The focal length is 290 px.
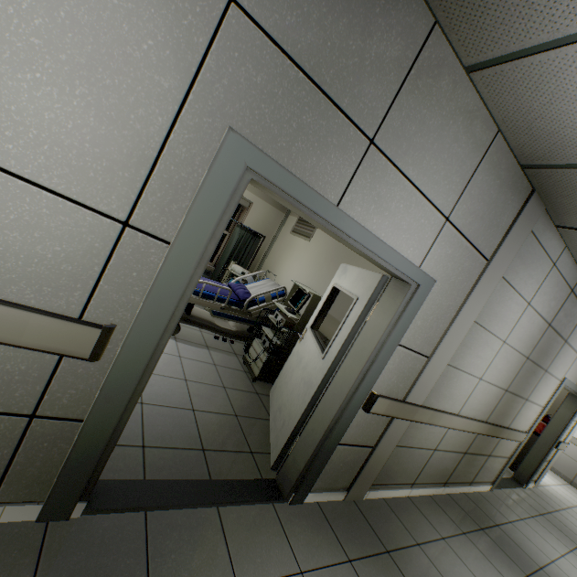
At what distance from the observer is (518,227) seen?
255 centimetres

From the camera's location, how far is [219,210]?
138 cm

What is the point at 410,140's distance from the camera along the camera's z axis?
5.81ft

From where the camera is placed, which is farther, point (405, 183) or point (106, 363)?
point (405, 183)

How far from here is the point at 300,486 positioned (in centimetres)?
243

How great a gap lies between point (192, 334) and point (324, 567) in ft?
10.9

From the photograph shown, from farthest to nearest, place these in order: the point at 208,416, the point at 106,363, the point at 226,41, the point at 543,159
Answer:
the point at 208,416 → the point at 543,159 → the point at 106,363 → the point at 226,41

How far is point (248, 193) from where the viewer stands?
644 cm

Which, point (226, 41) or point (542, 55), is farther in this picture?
point (542, 55)

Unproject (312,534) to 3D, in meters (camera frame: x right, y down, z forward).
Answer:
(0.19, 1.92, 2.29)

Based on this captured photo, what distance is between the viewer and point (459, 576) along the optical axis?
2.68 meters

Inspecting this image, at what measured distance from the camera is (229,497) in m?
2.19

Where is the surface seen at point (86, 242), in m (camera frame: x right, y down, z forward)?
(-0.84, -0.19, 1.22)

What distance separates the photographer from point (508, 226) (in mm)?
2541

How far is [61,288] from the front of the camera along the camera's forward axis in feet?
4.06

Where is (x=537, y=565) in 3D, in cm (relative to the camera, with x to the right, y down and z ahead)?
(294, 328, 348)

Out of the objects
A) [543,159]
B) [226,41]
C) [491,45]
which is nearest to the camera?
[226,41]

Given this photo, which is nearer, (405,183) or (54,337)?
(54,337)

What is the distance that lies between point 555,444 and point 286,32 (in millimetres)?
7965

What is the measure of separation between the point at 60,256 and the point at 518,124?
2.73 meters

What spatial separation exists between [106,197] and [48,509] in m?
1.63

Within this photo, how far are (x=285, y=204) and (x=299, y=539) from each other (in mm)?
2414

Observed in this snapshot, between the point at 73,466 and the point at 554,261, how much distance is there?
4.43 meters
